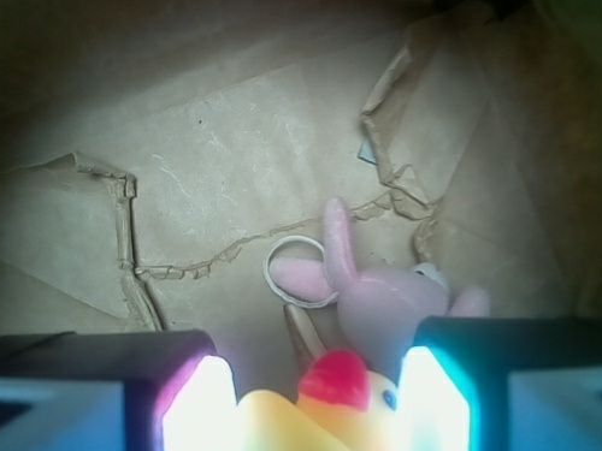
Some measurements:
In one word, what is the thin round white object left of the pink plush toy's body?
Ring
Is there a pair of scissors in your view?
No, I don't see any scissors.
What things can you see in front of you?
A pink plush toy, a white ring, a yellow and red toy, and creased brown paper.
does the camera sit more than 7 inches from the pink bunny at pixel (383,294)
no
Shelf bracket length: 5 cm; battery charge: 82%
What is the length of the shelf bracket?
The shelf bracket is 5 cm long.
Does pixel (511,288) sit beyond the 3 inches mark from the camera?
yes
